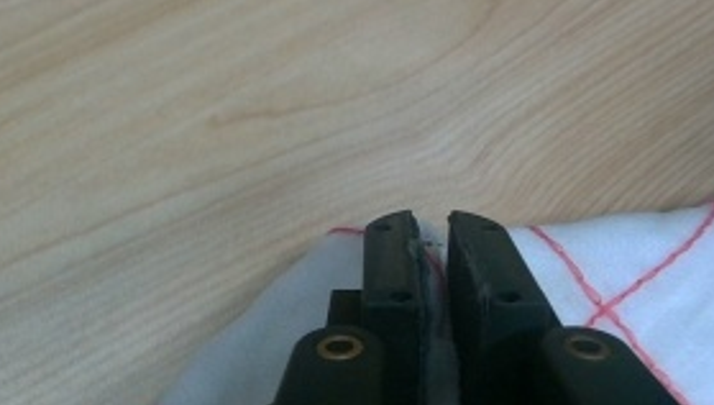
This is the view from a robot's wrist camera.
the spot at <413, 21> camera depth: 17.2cm
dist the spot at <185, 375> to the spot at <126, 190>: 5.5cm
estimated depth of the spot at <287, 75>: 16.1cm
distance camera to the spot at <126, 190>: 14.3cm
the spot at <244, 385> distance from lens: 10.4cm
